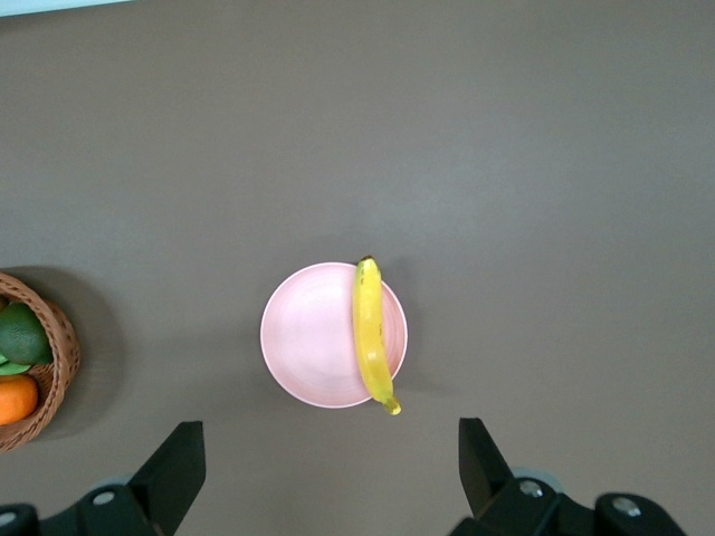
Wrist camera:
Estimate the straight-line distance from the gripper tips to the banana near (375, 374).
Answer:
0.380 meters
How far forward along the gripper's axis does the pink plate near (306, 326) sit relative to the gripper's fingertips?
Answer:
0.430 meters
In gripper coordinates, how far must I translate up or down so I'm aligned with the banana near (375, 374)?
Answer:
down: 0.113 meters
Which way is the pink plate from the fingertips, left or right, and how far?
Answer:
left: 0.059 meters
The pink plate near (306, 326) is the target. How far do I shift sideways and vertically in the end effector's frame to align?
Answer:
left: 0.059 meters, down: 0.069 meters
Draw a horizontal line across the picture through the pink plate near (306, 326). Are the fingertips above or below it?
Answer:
below
